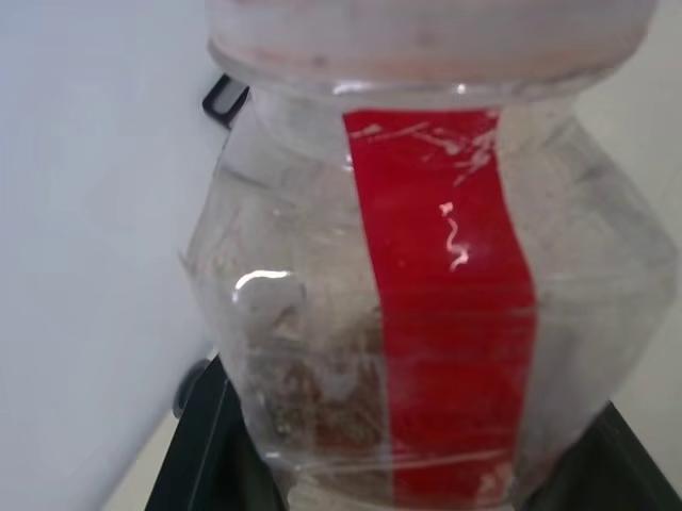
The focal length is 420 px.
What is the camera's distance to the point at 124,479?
1.494 ft

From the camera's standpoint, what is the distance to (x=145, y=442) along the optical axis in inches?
18.64

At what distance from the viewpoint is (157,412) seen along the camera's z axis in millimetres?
495

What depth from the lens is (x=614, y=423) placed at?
7.1 cm

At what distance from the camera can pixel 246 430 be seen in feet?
0.216

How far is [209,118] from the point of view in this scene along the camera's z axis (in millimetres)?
485

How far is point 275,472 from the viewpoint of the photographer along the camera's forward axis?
0.067 meters

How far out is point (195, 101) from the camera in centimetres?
47.5

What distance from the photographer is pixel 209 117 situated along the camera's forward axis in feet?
1.589
